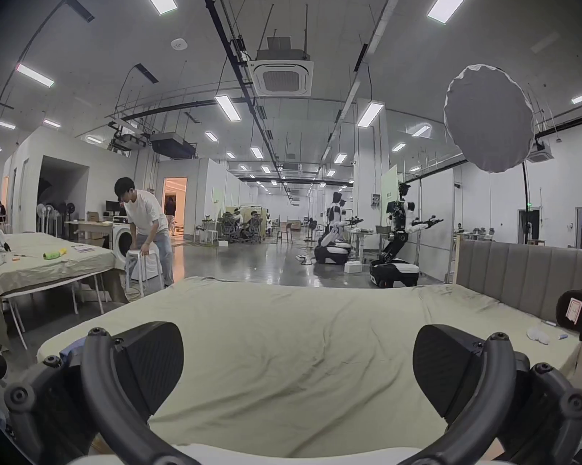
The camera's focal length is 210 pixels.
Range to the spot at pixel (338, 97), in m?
roughly 5.86 meters
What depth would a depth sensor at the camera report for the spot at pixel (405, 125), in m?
roughly 6.81 meters
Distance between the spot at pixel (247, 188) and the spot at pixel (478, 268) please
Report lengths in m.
roughly 8.40 meters
